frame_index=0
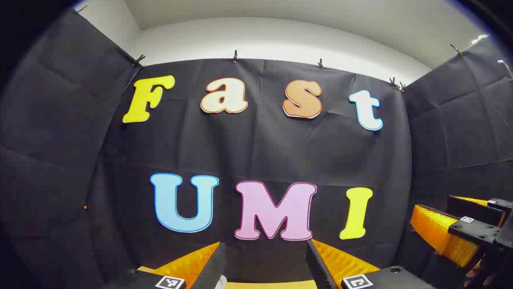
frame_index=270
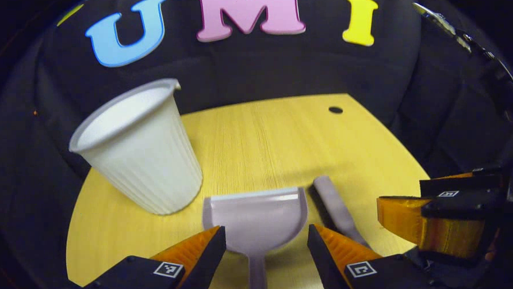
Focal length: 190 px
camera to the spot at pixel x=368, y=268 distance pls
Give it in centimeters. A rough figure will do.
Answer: Its depth is about 6 centimeters.
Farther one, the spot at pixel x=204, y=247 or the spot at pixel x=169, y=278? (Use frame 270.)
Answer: The spot at pixel x=204, y=247 is the farther one.
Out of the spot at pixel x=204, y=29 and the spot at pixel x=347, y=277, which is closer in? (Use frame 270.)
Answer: The spot at pixel x=347, y=277 is nearer the lens.
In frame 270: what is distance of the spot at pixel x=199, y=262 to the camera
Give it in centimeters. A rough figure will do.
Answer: 8 centimeters, roughly.
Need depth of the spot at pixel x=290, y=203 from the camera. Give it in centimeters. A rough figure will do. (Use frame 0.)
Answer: About 75 centimeters.
